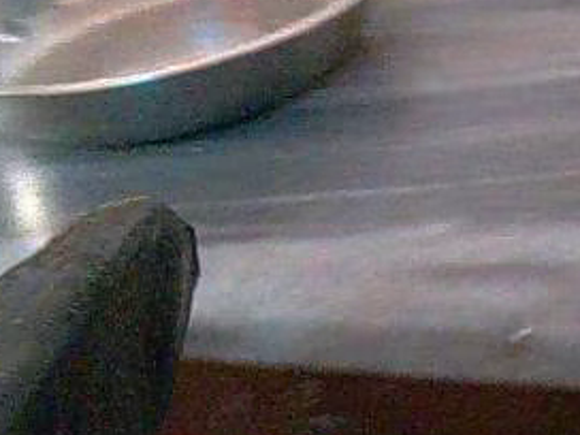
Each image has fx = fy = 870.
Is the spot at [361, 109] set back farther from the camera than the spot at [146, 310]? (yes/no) Yes.
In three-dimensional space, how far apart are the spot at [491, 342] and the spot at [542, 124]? About 87mm.
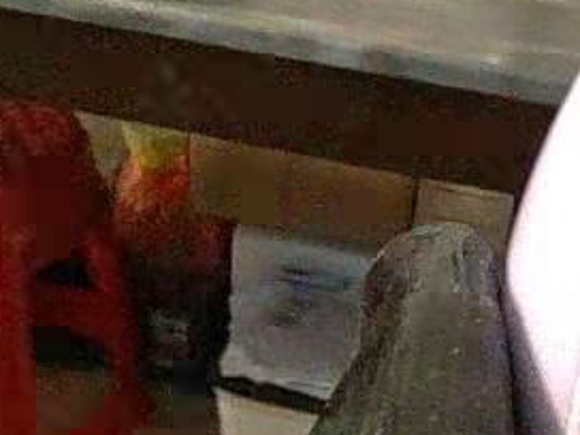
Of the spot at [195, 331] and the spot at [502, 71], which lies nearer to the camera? The spot at [502, 71].
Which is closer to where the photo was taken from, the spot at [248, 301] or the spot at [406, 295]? The spot at [406, 295].
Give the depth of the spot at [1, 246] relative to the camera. About 912mm.
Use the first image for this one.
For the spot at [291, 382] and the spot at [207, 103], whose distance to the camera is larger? The spot at [207, 103].
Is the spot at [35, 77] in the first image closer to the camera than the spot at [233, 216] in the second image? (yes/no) Yes.
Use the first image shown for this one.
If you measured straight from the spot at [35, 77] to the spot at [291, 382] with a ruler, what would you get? About 183mm.
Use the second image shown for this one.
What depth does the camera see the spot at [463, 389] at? About 64mm.
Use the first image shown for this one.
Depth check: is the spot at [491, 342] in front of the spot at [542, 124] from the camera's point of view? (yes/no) Yes.
